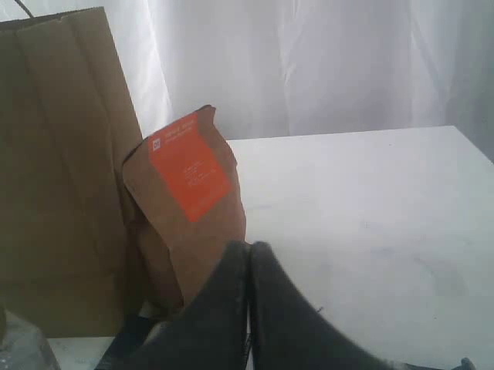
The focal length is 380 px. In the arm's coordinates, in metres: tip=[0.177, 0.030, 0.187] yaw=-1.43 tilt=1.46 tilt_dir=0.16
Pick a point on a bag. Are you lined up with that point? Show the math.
Bag: pixel (69, 127)
Spot straight below the gripper: below the picture
Offset right in the picture ≈ -0.130 m
Offset up in the picture ≈ 0.173 m
Picture right, in the arm's axes = (cos(yaw), sin(yaw)) = (cos(-1.43), sin(-1.43)) = (0.140, -0.990)
Picture up, in the arm's axes = (-sin(yaw), cos(yaw)) = (0.990, 0.140)
Move = offset right × picture right + offset up × picture up = -0.130 × (0.140, -0.990) + 0.173 × (0.990, 0.140) = (0.153, 0.153) m
New position = tip + move = (0.177, 0.030) + (0.153, 0.153) = (0.330, 0.183) m
Distance to move = √(0.153² + 0.153²) = 0.216 m
Lined up (within 0.02 m)? 0.216 ≥ 0.02, so no
